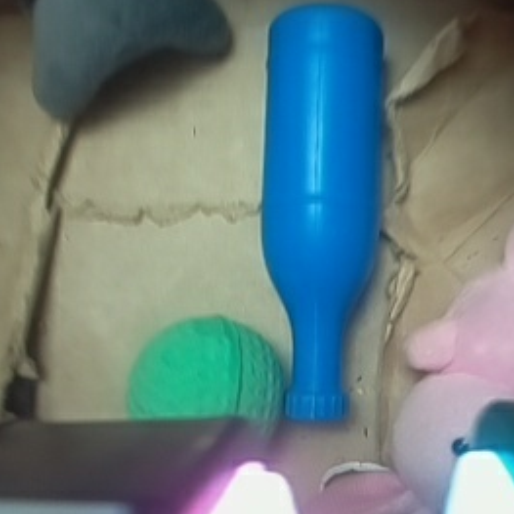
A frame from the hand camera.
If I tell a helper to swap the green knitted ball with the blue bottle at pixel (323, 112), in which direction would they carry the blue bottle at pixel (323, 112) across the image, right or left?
left

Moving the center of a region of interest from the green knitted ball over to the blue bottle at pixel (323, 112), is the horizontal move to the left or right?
right

